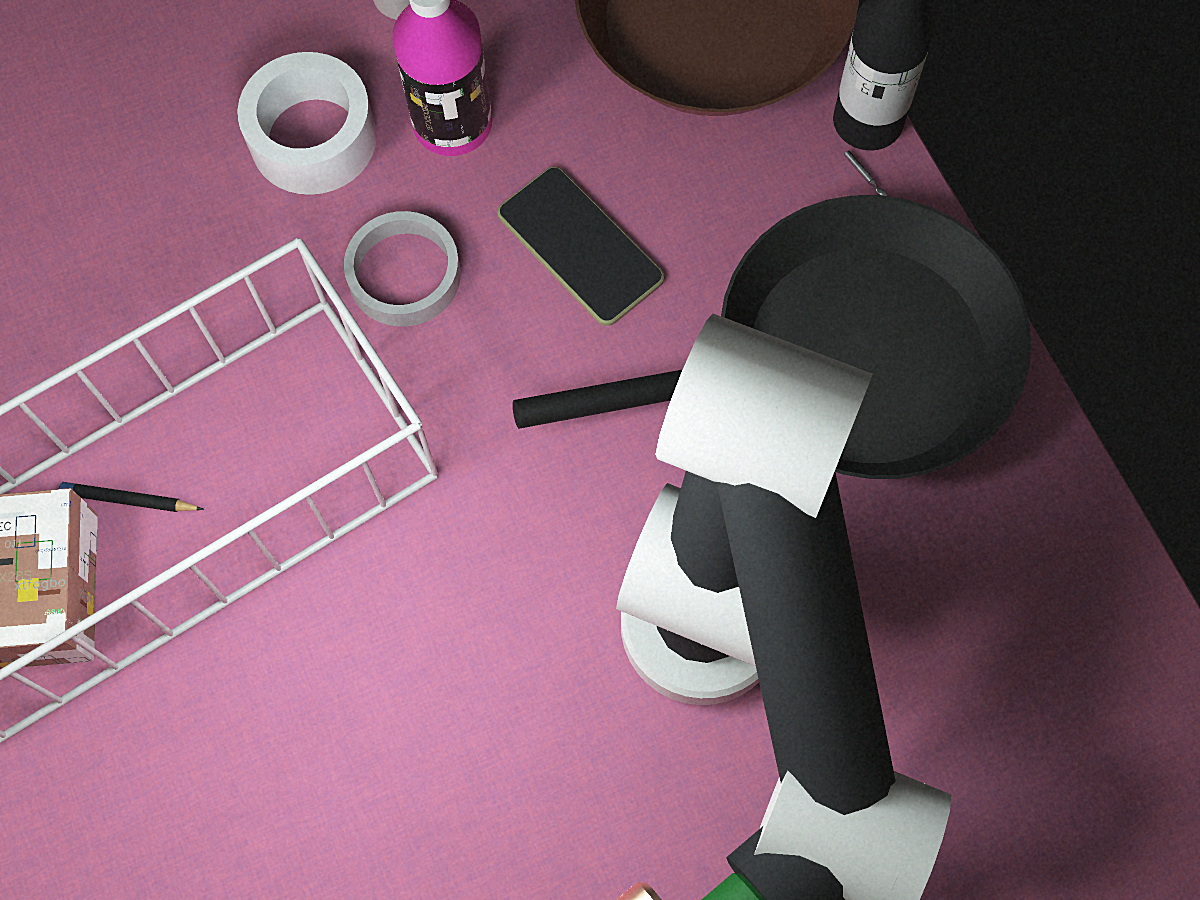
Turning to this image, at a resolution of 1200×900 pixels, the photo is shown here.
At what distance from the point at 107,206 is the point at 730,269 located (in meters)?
0.521

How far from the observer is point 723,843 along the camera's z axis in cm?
114.0

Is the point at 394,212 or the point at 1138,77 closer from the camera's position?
the point at 394,212

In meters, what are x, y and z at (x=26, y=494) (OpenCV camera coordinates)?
(-0.422, 0.033, 1.165)

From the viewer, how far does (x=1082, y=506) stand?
4.008 feet

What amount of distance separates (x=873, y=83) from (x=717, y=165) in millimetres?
153

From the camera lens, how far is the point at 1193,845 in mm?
1135

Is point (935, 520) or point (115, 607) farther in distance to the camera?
point (935, 520)

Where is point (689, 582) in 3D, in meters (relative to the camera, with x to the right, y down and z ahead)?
(0.057, 0.085, 1.010)

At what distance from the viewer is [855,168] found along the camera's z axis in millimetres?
1320

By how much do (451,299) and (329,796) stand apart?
1.325 feet

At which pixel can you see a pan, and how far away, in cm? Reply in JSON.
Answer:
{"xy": [877, 318], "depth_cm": 127.2}

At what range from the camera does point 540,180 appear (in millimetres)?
1313

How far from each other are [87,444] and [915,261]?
2.224 ft

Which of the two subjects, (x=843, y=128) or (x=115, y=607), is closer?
(x=115, y=607)

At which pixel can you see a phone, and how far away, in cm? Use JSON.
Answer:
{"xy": [581, 246], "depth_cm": 129.2}

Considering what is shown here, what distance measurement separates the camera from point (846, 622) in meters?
0.932

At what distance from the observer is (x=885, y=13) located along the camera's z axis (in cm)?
117.5

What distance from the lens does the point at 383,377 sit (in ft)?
3.733
